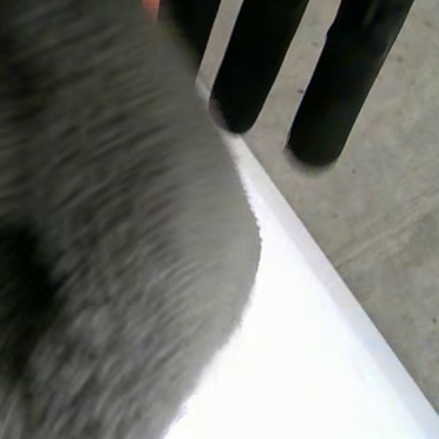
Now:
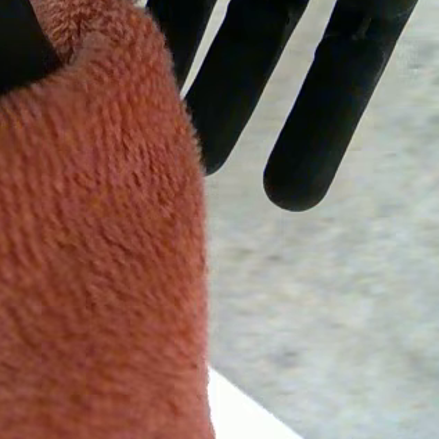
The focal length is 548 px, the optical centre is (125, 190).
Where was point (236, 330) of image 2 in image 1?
out of view
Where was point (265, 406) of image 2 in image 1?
out of view
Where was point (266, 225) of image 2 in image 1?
out of view
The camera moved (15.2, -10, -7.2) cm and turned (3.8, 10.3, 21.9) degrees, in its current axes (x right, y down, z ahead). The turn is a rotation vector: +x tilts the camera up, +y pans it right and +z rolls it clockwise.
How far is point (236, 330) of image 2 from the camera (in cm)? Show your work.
Same point in image 1: out of view, so can't triangulate
Depth by eye ≈ 70.1 cm
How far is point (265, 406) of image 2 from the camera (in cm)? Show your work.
Same point in image 1: out of view, so can't triangulate
Depth by eye ≈ 68.0 cm
